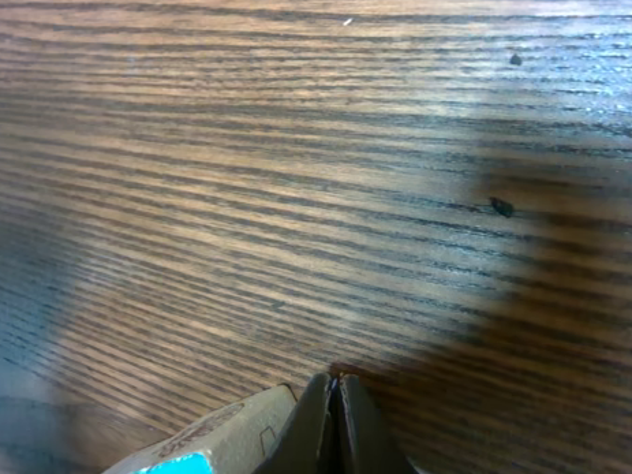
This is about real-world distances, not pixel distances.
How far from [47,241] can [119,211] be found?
34 mm

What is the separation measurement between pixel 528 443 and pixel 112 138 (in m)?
0.124

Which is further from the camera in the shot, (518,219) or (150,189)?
(150,189)

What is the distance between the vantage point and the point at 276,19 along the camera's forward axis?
9.8 centimetres

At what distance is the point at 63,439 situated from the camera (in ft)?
0.478

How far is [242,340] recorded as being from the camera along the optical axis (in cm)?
11.0

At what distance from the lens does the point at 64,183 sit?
134 mm

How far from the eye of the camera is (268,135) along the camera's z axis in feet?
0.333

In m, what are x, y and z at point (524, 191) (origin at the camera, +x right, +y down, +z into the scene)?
(0.038, -0.008, 0.079)

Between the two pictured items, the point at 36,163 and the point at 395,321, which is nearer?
the point at 395,321

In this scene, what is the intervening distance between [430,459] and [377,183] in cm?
5.9

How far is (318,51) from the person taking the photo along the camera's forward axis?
0.309ft

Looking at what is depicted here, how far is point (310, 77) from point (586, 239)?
6.3cm

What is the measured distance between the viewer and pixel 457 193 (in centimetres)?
8.4

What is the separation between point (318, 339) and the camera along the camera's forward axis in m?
0.101

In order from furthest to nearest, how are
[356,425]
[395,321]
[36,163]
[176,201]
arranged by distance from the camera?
[36,163], [176,201], [395,321], [356,425]

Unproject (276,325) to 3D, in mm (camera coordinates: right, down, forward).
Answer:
(-9, 21, 105)

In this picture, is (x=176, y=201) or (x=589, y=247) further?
(x=176, y=201)

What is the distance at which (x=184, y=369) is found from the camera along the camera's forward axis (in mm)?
119

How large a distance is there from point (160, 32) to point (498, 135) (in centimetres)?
8.6

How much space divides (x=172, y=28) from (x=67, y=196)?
6.0 centimetres

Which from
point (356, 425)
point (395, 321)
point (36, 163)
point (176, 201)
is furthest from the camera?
point (36, 163)

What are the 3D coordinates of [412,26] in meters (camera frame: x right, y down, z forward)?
(0.019, -0.041, 0.085)
